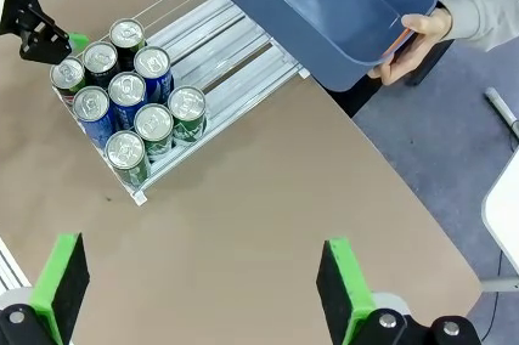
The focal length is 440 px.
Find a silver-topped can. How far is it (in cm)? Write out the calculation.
Location: (124, 151)
Edge pixels: (114, 168), (144, 151)
Apparent size = √((144 − 114)² + (168 − 151)²) = 34 px
Actual size ≈ 4.6 cm
Distance from the camera = focal length × actual size ÷ apparent size = 440 × 4.6 ÷ 34 = 59.5 cm
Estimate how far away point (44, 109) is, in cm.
72.8
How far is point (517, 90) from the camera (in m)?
1.776
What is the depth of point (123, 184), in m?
0.687
